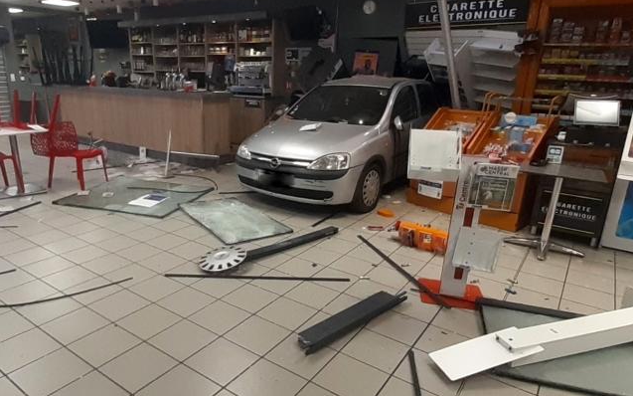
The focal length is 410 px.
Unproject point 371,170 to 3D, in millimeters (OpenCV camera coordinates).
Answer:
(592, -292, 4299)

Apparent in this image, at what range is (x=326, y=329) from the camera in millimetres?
2245

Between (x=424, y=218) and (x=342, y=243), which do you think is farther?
(x=424, y=218)

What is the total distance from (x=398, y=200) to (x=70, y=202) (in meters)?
3.64

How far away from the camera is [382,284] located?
289 centimetres

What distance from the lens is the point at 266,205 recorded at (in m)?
4.58

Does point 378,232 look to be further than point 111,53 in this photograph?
No

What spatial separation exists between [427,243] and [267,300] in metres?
1.51

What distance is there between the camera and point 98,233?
3750mm

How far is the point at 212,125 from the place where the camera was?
599cm

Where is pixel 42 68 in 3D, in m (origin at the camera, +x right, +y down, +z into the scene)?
(-5.50, -2.62, 8.55)

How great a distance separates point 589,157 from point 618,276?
105 centimetres

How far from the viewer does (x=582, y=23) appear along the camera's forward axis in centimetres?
452

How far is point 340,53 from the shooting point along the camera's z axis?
7147 mm

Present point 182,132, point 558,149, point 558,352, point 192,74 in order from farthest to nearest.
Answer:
point 192,74, point 182,132, point 558,149, point 558,352

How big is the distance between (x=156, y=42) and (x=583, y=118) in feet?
29.2

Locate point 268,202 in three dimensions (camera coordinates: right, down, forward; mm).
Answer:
(-534, 51, 4681)

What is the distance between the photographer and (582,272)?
10.2 feet

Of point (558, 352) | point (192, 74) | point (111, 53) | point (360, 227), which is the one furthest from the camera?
point (111, 53)

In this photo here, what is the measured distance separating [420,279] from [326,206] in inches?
69.7

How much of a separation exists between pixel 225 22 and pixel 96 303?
685 centimetres

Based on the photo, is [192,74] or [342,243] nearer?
[342,243]

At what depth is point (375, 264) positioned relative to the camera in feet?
10.5
